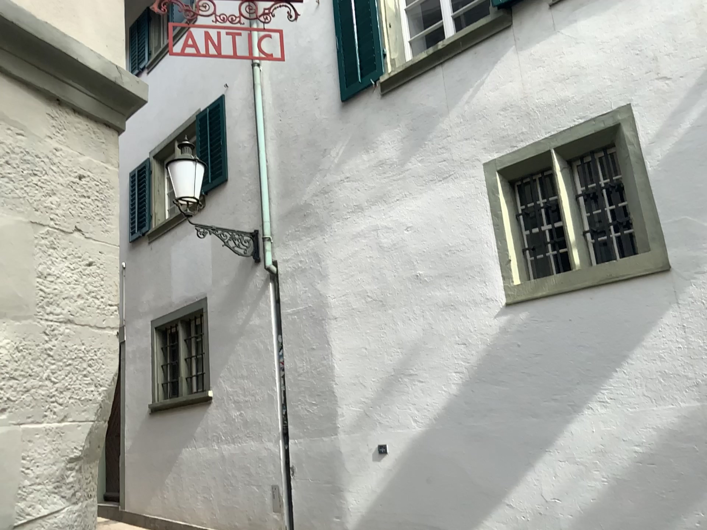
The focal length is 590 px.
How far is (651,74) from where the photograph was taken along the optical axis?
4383 mm

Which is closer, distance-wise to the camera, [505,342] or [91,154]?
[91,154]

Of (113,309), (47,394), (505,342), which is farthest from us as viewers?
(505,342)

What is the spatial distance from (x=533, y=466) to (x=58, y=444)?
3.87 metres

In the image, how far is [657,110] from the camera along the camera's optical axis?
4340 mm

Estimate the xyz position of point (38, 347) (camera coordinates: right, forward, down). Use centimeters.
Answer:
(-89, 171, 24)

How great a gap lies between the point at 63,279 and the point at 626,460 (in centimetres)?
393

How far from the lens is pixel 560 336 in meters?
4.63

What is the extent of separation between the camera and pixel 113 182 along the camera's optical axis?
209 cm

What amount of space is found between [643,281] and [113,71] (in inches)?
148

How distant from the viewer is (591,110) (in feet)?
15.4

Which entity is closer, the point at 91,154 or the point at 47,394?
the point at 47,394

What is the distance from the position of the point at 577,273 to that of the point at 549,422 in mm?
1180

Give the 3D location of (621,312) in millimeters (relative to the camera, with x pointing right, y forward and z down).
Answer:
(2011, 4332, 343)

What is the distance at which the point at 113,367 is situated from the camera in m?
1.92

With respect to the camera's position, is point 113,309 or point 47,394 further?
point 113,309

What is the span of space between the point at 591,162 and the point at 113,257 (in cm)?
388

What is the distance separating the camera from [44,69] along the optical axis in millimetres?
1877

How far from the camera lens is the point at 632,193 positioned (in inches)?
173

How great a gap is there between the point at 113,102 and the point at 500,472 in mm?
4101

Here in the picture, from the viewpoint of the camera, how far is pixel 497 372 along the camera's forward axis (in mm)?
4961

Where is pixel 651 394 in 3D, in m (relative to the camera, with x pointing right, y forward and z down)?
(2.12, 4.11, 0.90)

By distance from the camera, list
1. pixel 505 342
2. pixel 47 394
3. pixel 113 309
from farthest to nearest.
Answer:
pixel 505 342
pixel 113 309
pixel 47 394
